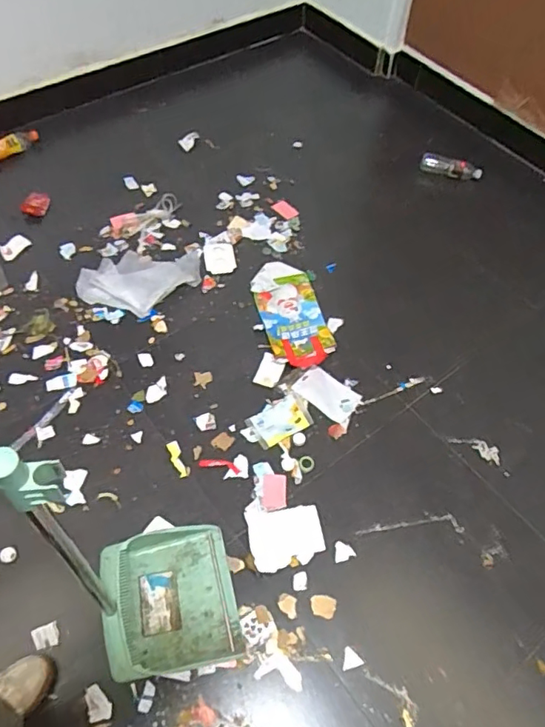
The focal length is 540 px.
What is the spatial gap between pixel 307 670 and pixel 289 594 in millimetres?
152

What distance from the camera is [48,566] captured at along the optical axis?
1.22 m

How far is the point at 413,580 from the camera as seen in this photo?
1267mm

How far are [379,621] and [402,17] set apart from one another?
2.42 m

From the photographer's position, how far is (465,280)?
1.92m

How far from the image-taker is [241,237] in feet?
5.88

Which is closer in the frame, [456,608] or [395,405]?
[456,608]

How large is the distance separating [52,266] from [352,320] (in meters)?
0.96

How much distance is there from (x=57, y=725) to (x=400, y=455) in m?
0.96

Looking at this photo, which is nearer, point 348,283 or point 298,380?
point 298,380

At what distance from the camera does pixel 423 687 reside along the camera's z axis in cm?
114.9

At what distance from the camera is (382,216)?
6.564 ft

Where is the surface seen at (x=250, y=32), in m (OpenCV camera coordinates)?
(-0.092, -1.394, 2.283)

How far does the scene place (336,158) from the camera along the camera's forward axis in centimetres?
208.7

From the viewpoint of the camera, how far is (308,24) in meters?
2.25

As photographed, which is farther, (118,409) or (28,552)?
(118,409)

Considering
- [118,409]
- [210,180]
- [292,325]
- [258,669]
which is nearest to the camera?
[258,669]

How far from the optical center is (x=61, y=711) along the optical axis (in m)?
1.08

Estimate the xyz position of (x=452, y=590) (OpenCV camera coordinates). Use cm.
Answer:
(41.9, 52.7, 126.0)

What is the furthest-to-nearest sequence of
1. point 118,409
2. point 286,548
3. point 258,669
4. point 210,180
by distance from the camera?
1. point 210,180
2. point 118,409
3. point 286,548
4. point 258,669

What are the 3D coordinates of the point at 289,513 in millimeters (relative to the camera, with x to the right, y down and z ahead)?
(41, 365, 1319)

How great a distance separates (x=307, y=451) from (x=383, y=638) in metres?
0.46

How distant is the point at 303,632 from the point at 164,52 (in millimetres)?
2118
